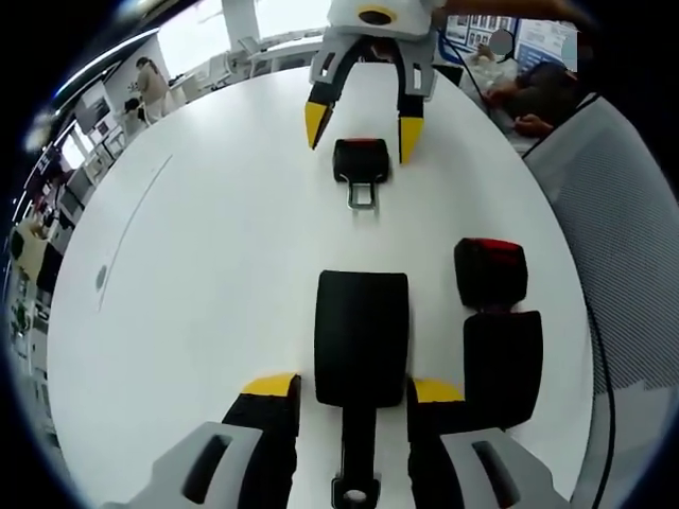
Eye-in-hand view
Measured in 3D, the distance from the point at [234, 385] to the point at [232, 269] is 89 millimeters.
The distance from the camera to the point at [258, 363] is 133 millimeters.
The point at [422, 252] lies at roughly 162 millimeters from the camera.
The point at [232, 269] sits 162 millimeters from the camera.
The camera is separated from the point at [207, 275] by 161 millimeters.
